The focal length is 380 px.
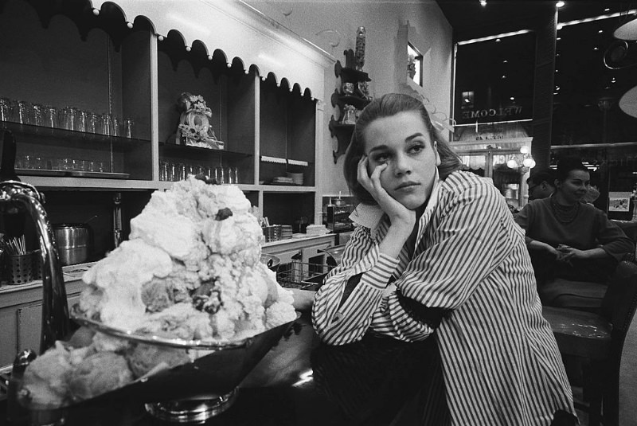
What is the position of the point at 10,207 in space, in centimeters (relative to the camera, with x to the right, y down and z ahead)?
(-49, -1, 61)

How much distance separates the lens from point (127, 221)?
2.58 meters

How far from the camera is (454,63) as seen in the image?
29.4 ft

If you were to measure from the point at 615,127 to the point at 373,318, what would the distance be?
941cm

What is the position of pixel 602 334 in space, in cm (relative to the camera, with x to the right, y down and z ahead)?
(141, 60, 190)

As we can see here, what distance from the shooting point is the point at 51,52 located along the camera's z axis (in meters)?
2.22

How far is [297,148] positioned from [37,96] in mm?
2409

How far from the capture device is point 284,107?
414 cm

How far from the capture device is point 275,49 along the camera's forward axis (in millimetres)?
3332

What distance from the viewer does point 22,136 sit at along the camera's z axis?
2043mm

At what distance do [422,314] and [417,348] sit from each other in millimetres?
91

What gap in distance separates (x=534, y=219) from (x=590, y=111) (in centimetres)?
672

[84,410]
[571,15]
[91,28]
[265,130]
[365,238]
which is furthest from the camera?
[571,15]

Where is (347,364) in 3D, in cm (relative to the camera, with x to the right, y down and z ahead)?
(7, 34, 86)

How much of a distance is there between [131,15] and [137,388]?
227 centimetres

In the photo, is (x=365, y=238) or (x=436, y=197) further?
(x=365, y=238)

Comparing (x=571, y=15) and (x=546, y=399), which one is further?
(x=571, y=15)

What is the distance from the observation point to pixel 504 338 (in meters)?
1.00

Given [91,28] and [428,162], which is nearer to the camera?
[428,162]

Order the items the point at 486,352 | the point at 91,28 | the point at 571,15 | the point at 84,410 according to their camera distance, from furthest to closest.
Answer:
the point at 571,15, the point at 91,28, the point at 486,352, the point at 84,410

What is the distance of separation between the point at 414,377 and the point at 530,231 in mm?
2739

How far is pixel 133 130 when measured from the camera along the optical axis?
241 centimetres

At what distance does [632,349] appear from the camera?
335cm
